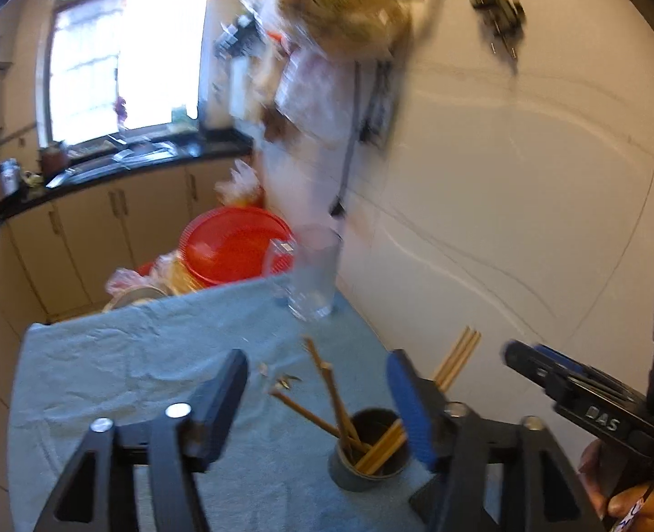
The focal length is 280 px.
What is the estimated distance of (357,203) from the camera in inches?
25.71

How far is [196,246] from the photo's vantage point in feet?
2.67

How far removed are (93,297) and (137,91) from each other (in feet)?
4.31

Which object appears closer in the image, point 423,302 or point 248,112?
point 423,302

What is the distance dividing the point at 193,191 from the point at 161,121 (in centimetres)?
73.7

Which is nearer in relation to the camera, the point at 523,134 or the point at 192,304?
the point at 523,134

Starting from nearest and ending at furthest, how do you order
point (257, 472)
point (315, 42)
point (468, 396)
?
point (257, 472)
point (315, 42)
point (468, 396)

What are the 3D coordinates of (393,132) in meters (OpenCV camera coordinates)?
(0.132, -0.263, 0.496)

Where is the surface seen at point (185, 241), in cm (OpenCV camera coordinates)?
(-41.3, -7.6, 74.0)

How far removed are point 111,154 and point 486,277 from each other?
1936 millimetres

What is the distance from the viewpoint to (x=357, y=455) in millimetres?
255

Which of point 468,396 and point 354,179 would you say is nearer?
point 468,396

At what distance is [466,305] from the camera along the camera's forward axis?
43.2 centimetres

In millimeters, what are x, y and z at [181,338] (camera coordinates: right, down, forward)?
(-246, 120, 414)

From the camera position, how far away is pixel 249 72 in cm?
110.6

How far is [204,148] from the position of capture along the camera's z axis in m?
1.27

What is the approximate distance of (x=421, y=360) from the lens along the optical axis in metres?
0.55

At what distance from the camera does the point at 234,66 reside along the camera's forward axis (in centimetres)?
123.8

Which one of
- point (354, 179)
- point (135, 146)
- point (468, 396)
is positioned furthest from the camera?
point (135, 146)

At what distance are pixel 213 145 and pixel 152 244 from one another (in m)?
0.62

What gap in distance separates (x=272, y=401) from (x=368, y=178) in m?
0.48

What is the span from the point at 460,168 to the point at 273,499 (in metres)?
0.53

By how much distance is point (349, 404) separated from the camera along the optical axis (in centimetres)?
36.7
